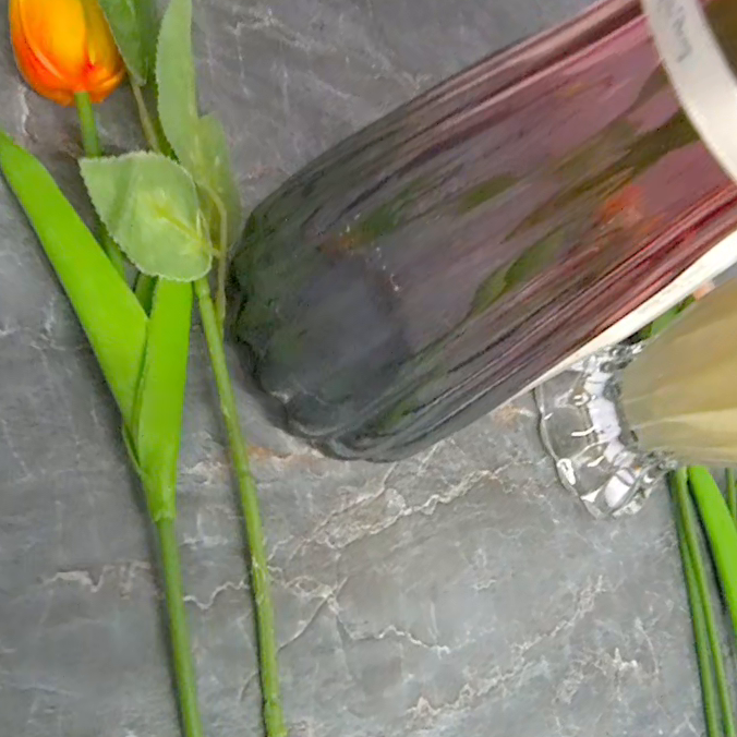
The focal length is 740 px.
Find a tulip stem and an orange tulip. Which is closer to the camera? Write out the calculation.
Tulip stem: pixel (204, 291), depth ≈ 24.3 cm
Orange tulip: pixel (65, 50), depth ≈ 22.1 cm
Comparison: 22.1 < 24.3
Closer: orange tulip
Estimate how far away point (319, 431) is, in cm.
24.5
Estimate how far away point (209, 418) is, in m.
0.246
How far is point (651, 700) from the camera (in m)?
0.351
